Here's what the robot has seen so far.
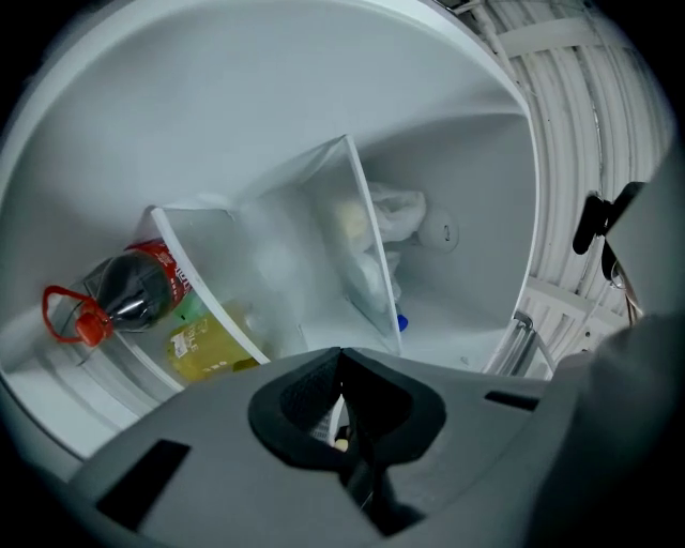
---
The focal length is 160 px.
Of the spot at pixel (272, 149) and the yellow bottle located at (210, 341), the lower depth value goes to the spot at pixel (272, 149).
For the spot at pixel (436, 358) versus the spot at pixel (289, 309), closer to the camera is the spot at pixel (436, 358).
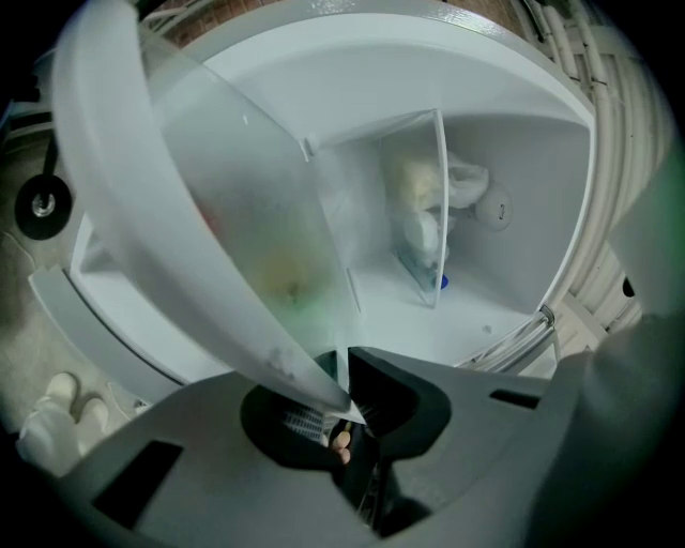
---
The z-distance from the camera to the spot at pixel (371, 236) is 54.3 centimetres.
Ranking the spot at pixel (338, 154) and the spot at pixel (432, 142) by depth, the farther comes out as the spot at pixel (338, 154).
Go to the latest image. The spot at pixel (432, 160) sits 28.6 centimetres from the camera.
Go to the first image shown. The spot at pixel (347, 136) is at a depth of 15.1 centimetres.
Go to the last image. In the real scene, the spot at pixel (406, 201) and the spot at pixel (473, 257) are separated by 29.1 centimetres, point to point.
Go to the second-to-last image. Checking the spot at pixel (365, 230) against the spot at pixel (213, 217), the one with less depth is the spot at pixel (213, 217).
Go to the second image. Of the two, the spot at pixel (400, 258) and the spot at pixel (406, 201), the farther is the spot at pixel (400, 258).
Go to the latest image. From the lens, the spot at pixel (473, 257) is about 42.4 centimetres away.
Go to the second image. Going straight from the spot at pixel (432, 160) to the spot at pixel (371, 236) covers 30.0 centimetres.
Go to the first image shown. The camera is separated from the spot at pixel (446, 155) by 22.4 centimetres.
